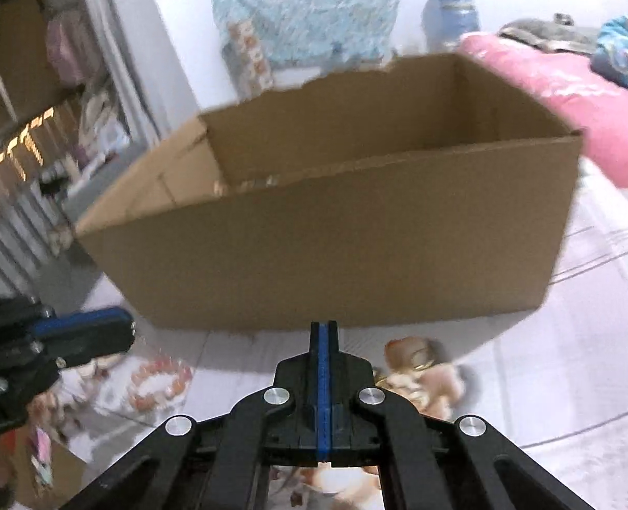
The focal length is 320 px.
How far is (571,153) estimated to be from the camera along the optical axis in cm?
8.7

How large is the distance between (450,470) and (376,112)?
1.024ft

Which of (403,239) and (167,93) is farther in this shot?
(167,93)

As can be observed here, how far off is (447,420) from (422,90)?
0.286m

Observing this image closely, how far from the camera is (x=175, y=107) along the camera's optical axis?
64.25 inches

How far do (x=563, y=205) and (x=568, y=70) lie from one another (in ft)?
1.759

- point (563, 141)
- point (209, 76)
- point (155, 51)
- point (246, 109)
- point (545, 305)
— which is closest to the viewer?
point (563, 141)

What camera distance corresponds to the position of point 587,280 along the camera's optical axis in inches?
5.57

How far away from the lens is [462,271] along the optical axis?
5.65 inches

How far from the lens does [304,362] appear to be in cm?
9.9

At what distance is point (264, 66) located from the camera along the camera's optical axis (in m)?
1.767

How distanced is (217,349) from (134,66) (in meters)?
1.922

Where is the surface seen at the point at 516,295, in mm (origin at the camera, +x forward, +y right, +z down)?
(149, 111, 23)

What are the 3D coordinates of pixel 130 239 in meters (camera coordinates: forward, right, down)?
(0.165, -0.108, -0.009)

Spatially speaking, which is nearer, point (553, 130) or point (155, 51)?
point (553, 130)

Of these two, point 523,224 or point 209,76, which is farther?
point 209,76

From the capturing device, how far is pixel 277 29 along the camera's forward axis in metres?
1.710

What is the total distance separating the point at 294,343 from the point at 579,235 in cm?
21.1

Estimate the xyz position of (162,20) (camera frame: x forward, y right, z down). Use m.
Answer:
(1.254, -0.857, -1.284)

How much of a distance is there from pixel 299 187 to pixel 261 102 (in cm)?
23.8

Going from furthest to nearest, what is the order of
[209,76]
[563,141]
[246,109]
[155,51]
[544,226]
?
[209,76], [155,51], [246,109], [544,226], [563,141]

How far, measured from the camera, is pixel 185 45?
4.765ft

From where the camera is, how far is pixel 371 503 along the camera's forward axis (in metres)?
0.114
